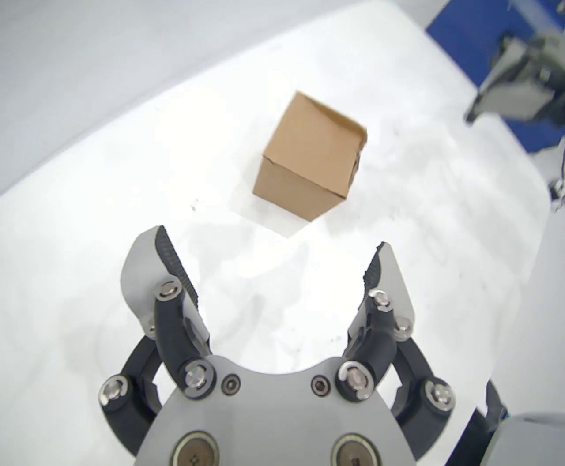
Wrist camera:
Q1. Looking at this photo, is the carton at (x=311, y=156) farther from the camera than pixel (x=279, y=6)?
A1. no

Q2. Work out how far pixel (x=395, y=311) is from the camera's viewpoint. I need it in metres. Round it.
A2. It's 0.08 metres away.

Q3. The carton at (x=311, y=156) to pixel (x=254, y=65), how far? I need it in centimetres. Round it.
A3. Best guess: 21 centimetres.

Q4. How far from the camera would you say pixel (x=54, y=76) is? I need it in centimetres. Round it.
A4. About 89 centimetres from the camera.

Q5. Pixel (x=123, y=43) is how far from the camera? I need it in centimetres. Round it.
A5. 100 centimetres.

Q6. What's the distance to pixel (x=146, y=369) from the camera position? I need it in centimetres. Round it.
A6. It's 8 centimetres away.

